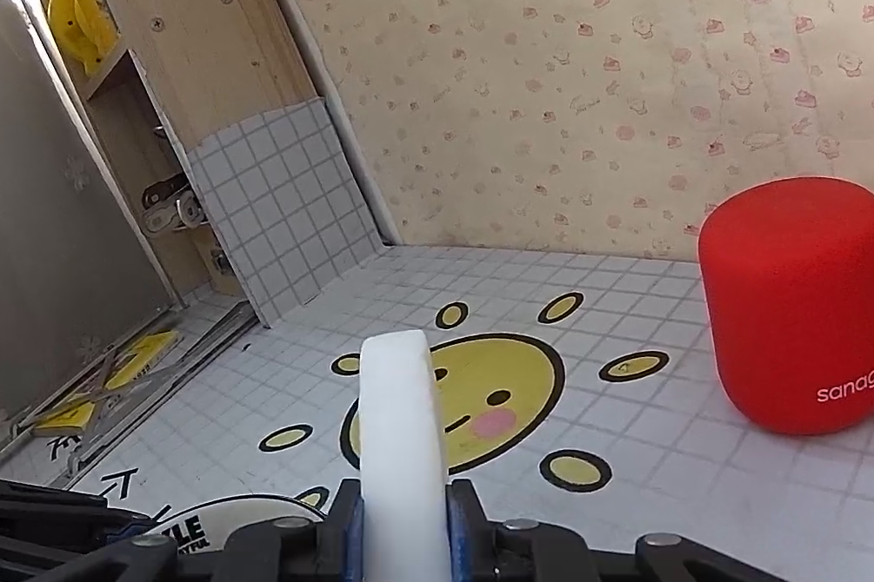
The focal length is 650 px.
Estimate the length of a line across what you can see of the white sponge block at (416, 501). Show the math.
Physical span ≈ 1.6 cm
Opposite edges: (364, 505), (445, 499)
Span in the image = √((445 − 364)² + (505 − 499)²) = 81 px
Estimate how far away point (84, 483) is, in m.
0.407
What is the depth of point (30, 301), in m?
0.574
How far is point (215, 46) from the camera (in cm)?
45.9
